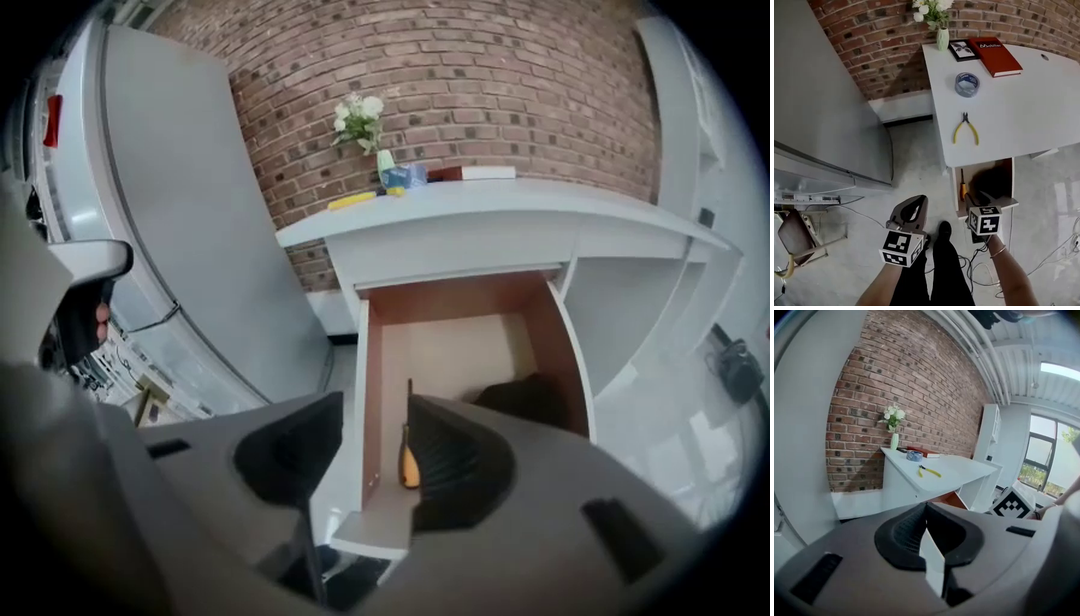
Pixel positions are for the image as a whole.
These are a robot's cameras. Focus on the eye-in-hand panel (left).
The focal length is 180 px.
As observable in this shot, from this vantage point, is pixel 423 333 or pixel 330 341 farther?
pixel 330 341

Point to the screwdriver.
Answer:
[409,455]

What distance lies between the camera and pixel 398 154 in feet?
1.688

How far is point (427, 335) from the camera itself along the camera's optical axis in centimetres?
32.6

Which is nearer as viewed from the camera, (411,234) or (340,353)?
(411,234)

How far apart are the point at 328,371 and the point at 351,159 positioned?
3.089 ft

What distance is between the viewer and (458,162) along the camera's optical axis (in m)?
0.510

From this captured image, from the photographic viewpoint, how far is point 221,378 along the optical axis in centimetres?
35.2

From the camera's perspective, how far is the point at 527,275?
0.206m

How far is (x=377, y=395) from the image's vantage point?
0.270 metres

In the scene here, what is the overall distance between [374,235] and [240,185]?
62.0 cm

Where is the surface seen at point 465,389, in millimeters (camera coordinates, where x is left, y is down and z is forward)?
(-141, 133, 268)

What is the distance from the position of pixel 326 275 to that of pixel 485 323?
71.1 centimetres

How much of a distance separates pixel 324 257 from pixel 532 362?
0.792m

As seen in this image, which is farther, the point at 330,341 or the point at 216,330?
the point at 330,341

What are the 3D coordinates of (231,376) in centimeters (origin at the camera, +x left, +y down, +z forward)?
(38.5, 17.7, 38.1)

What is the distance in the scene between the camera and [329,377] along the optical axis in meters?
0.894

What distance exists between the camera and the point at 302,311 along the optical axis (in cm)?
78.5
